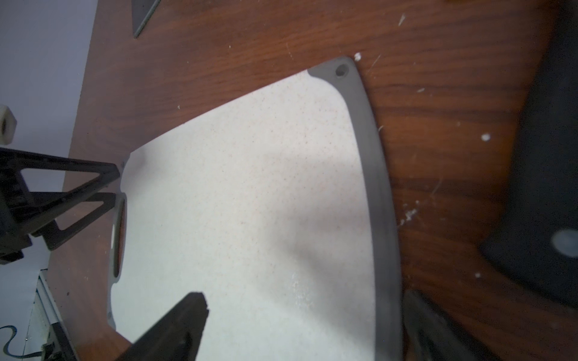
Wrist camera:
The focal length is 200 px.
Input: How far off is the point at (200, 80) from whoever took this picture? Reply in plain English.
Output: Around 21.4 centimeters.
Input: Of the two, the point at (168, 87) and the point at (284, 282), which one is farther back? Reply in plain English.
Output: Looks like the point at (168, 87).
Input: what is distance of the point at (351, 67) to the camera
Reply in plain English.
Output: Roughly 12.6 centimeters from the viewpoint.
Input: Length of the straight line joining the point at (284, 282) and the point at (456, 76)? Reply in plain English.
Output: 14.2 centimeters or so.
Input: I'm wondering how far the point at (168, 87) is from the point at (246, 132). Reply in plain English.
Output: I'd say 15.8 centimeters.
Input: If I drew a straight line from the point at (200, 80) to the point at (351, 67), how long would it be? Reply in plain English.
Output: The distance is about 16.5 centimeters.
Input: What's the camera's distance to the point at (173, 16)? Reply in plain English.
Output: Around 26.4 centimeters.
